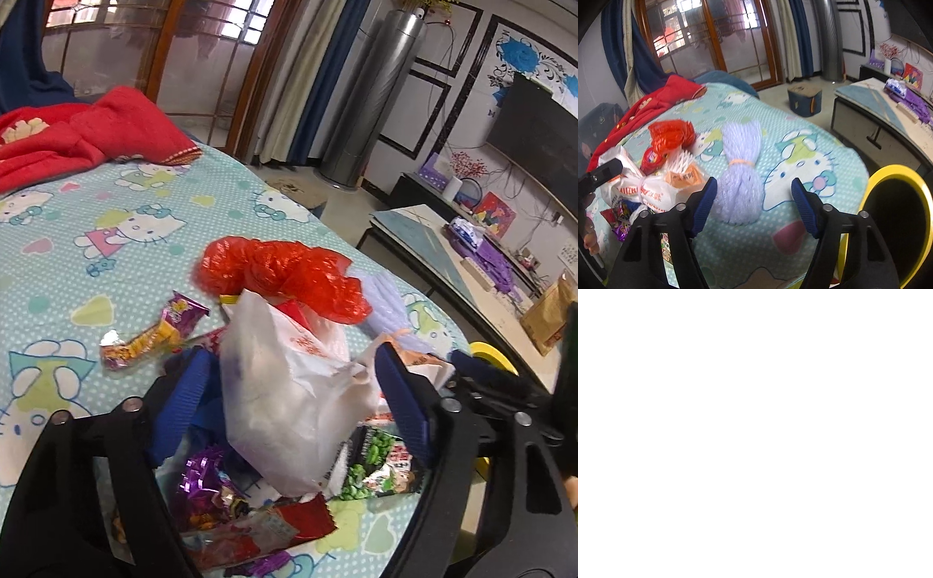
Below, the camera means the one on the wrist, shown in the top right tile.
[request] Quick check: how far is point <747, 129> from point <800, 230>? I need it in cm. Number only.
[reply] 15.1
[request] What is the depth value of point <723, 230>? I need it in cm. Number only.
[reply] 11.5
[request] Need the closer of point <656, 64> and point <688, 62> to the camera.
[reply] point <656, 64>
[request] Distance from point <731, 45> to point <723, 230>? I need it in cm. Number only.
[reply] 198.0
